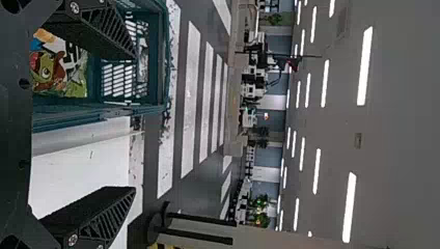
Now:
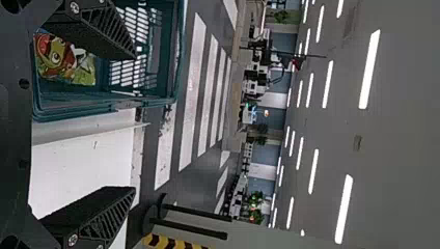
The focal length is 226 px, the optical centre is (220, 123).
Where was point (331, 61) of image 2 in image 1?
[327, 61]
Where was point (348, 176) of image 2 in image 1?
[351, 174]
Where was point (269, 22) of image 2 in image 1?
[263, 25]
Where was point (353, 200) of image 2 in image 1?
[358, 198]
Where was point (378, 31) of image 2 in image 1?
[370, 29]
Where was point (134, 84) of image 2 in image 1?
[125, 94]
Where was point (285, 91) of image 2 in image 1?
[284, 93]
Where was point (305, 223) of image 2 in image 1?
[312, 224]
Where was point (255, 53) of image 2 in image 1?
[251, 57]
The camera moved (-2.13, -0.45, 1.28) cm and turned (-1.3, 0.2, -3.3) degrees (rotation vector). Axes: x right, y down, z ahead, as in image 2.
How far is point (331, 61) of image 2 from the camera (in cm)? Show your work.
In image 1: (327, 61)
Lens distortion: small
With the camera's turn undone = (327, 61) rotated by (1.3, -0.2, 3.3) degrees = (330, 62)
Parallax in x = 330 - 331 = -1 px, too small to triangulate
Estimated depth ≈ 599.8 cm
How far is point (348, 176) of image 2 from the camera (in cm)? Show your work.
In image 1: (351, 174)
Lens distortion: small
With the camera's turn undone = (351, 174) rotated by (1.3, -0.2, 3.3) degrees = (346, 176)
Parallax in x = 346 - 348 = -2 px, too small to triangulate
Estimated depth ≈ 384.7 cm
